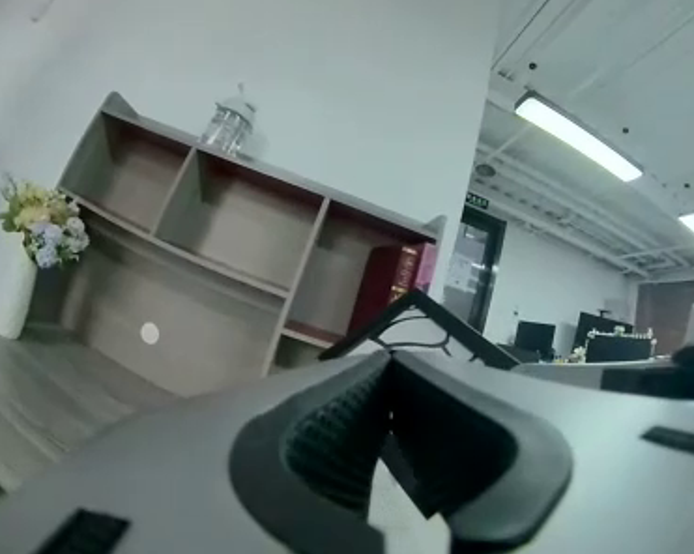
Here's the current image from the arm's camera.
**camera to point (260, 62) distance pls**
67.8 cm.

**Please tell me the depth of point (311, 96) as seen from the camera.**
69.3 cm.

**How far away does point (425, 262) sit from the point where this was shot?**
54.4 cm.

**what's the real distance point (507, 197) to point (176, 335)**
366.3 cm.

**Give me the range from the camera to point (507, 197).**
313.3 cm.

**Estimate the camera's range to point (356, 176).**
70.4 cm.

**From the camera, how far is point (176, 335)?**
64.8 cm.

